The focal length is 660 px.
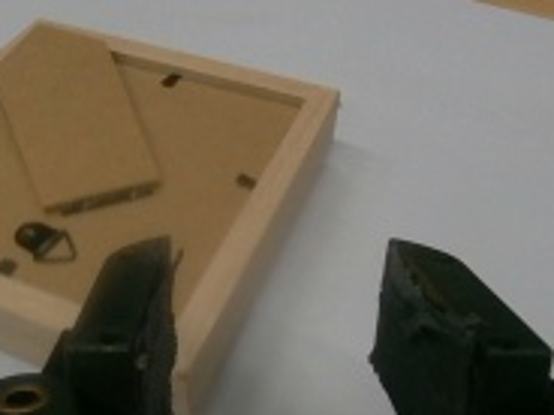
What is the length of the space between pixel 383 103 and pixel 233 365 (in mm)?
138

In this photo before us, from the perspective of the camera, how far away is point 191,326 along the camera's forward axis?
155 mm

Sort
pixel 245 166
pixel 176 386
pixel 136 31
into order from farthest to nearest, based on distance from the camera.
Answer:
pixel 136 31 → pixel 245 166 → pixel 176 386

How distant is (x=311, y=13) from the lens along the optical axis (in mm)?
323

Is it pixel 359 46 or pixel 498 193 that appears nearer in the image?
pixel 498 193

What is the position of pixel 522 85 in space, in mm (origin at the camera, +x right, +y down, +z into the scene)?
(101, -50, 289)

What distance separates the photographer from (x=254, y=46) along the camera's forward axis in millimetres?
300

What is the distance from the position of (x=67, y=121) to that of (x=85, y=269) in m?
0.06

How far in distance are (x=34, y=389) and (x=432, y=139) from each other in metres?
0.21

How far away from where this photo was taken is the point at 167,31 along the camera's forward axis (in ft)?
1.00

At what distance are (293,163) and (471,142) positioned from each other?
0.09 m

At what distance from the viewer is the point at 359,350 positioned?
0.616 ft

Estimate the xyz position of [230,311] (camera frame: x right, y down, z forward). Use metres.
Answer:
(-0.012, 0.027, 0.169)

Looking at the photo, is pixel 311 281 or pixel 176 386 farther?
pixel 311 281

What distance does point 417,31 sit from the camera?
315 mm

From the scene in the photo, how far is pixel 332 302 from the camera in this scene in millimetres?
199

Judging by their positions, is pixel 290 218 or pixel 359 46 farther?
pixel 359 46

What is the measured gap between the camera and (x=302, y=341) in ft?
0.62

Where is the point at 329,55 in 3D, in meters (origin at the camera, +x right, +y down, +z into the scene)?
(0.022, -0.066, 0.298)

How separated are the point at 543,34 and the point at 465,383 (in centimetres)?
28.3

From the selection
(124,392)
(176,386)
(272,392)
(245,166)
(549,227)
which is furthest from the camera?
(549,227)

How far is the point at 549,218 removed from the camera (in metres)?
0.23

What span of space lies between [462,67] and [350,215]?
10.8 cm
